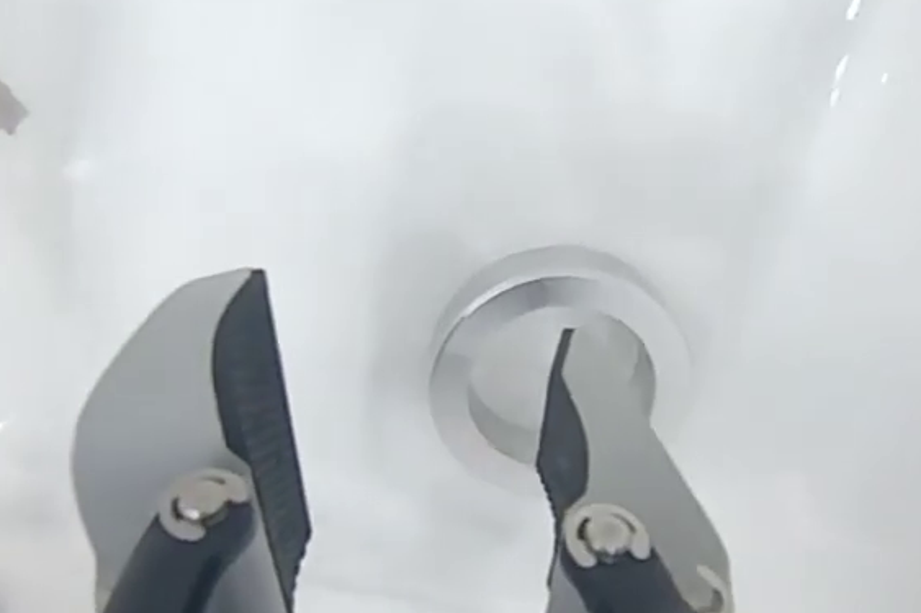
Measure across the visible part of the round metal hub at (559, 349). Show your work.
Physical span ≈ 5.0 cm
Endpoints: (432, 413), (661, 300)
Span in pixels = √((661 - 432)² + (413 - 300)²) = 255 px
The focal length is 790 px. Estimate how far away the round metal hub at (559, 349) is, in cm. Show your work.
Depth = focal length · physical span / span in pixels = 790 · 5.0 / 255 = 15.5 cm
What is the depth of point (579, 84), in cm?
13.5
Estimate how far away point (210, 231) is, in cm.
15.2
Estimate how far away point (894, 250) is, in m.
0.150
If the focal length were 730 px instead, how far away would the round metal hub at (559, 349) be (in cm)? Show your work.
Depth = focal length · physical span / span in pixels = 730 · 5.0 / 255 = 14.3 cm
